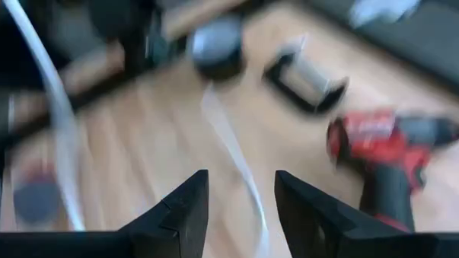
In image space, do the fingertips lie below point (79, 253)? No
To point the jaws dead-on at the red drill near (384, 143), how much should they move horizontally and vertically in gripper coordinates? Right: 18.2 cm / down: 5.1 cm
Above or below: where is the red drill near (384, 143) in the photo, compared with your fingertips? Above
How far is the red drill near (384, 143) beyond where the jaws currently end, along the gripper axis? 17.1 cm
